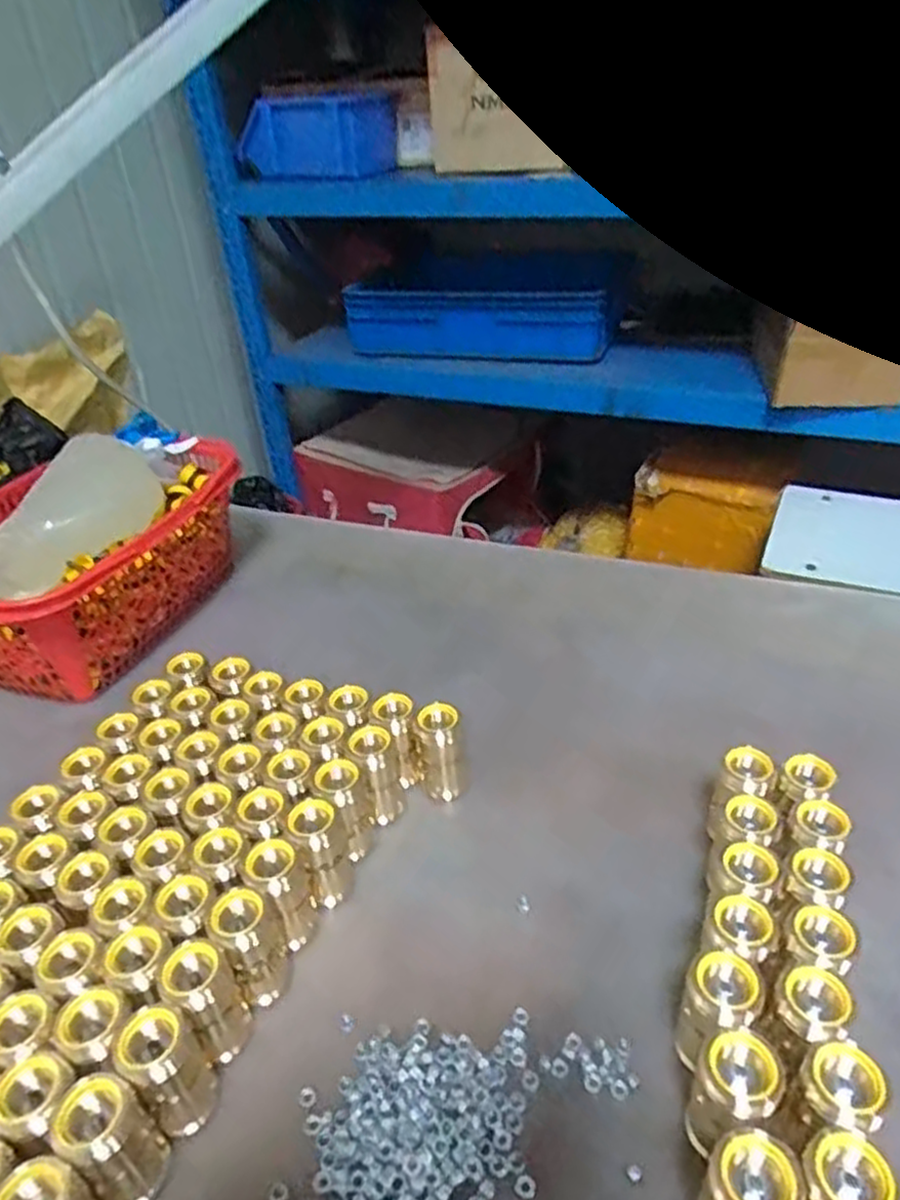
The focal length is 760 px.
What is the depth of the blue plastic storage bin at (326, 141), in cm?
130.8
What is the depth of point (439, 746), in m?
0.48
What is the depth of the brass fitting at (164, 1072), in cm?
34.6
